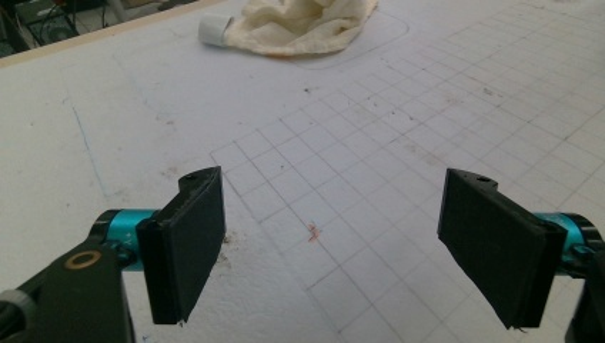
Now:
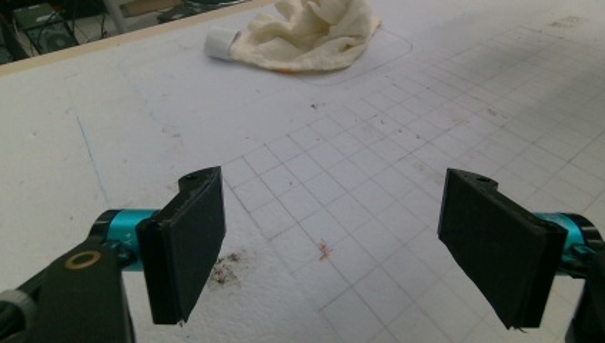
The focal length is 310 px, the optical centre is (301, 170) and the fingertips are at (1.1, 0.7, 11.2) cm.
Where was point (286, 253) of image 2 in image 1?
[275, 235]
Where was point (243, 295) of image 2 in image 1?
[233, 275]
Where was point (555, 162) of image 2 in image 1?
[551, 140]
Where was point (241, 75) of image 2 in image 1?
[235, 61]
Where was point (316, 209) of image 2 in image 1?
[306, 191]
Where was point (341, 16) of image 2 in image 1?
out of view
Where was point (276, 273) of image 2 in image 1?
[265, 254]
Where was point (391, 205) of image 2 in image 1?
[382, 186]
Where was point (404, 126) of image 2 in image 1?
[398, 108]
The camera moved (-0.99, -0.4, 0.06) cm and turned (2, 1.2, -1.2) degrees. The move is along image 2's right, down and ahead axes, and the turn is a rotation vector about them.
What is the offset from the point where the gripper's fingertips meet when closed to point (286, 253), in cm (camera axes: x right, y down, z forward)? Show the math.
Same point in image 1: (275, 235)
Lens distortion: small
Without the rotation = (275, 235) rotated by (-2, -1.2, 1.2) degrees = (267, 246)
Shift in x = 267 - 286 = -19 px
Pixels from centre = 267 - 301 = -34 px
Depth = (focal length × move right - pixels from centre × move ahead) / shift = (310 × (-0.99) - (-34) × 0.06) / (-19) = (-306.9 - (-2.04)) / (-19) = -304.86 / (-19) = 16.0 cm
Right of the camera = (x - centre x) × depth / focal length = (286 - 301) × 16.0 / 310 = -0.8 cm
Down from the camera = (y - centre y) × depth / focal length = (253 - 170) × 16.0 / 310 = 4.3 cm
Offset = (right, down, depth) - fingertips = (-0.8, 4.3, 16.0) - (1.1, 0.7, 11.2) = (-1.9, 3.6, 4.8) cm
Between the fingers? no
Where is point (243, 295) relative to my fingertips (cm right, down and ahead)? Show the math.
Same point in image 1: (233, 275)
Lens distortion: small
Without the rotation = (233, 275) rotated by (-2, -1.2, 1.2) degrees = (223, 286)
Shift in x = 223 - 243 = -20 px
Pixels from centre = 223 - 301 = -78 px
Depth = (focal length × move right - pixels from centre × move ahead) / shift = (310 × (-0.99) - (-78) × 0.06) / (-20) = (-306.9 - (-4.68)) / (-20) = -302.22 / (-20) = 15.1 cm
Right of the camera = (x - centre x) × depth / focal length = (243 - 301) × 15.1 / 310 = -2.8 cm
Down from the camera = (y - centre y) × depth / focal length = (295 - 170) × 15.1 / 310 = 6.1 cm
Offset = (right, down, depth) - fingertips = (-2.8, 6.1, 15.1) - (1.1, 0.7, 11.2) = (-3.9, 5.4, 3.9) cm
Between the fingers? no
